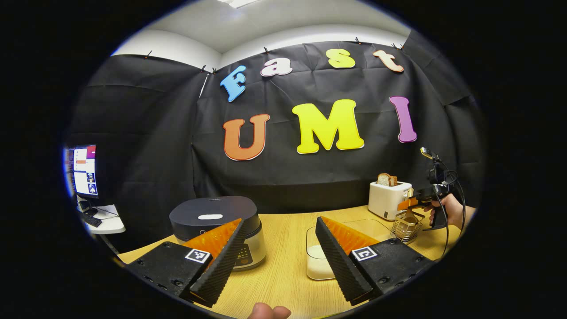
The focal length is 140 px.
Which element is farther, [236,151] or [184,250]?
[236,151]

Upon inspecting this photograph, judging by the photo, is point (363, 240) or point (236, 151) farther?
point (236, 151)

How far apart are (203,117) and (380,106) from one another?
1170 mm

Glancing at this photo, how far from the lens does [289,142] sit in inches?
27.72

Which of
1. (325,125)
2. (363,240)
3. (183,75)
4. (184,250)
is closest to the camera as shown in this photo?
(184,250)

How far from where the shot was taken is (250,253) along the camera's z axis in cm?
21.7

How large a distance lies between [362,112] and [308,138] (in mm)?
316

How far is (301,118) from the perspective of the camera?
68.0 centimetres

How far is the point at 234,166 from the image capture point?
78.4 centimetres

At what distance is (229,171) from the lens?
78.4 cm

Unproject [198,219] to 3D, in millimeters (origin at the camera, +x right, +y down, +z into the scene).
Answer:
(-157, 122, 207)

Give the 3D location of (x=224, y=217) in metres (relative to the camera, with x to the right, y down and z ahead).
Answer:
(-0.110, 0.120, 0.229)

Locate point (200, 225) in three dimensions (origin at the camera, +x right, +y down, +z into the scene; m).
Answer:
(-0.138, 0.121, 0.182)

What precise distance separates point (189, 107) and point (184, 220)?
1.062m

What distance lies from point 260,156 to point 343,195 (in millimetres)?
488

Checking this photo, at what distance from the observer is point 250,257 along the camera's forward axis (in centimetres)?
21.5

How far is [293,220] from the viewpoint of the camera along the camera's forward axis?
1.886ft

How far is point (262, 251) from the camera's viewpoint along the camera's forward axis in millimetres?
249

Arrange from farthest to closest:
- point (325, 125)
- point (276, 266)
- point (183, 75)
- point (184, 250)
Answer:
point (183, 75) → point (325, 125) → point (276, 266) → point (184, 250)

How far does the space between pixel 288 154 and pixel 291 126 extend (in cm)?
16.4

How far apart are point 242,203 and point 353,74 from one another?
87.8 cm

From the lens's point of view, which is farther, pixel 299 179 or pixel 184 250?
pixel 299 179

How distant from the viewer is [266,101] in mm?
780
